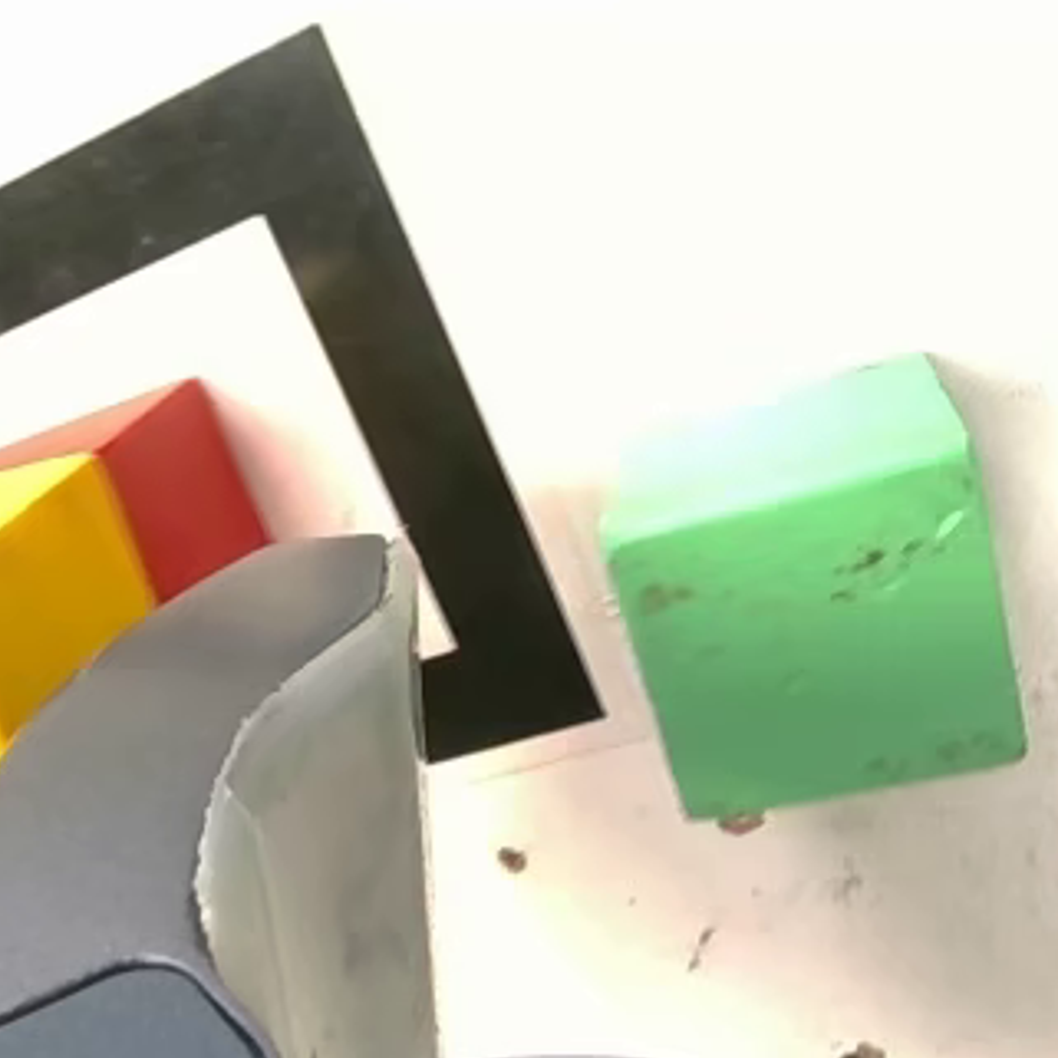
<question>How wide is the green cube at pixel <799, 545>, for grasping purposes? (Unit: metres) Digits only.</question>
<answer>0.039</answer>
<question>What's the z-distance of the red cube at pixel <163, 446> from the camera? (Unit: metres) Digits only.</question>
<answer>0.175</answer>
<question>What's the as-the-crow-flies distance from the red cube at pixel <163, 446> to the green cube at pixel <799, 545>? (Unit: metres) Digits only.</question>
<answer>0.085</answer>
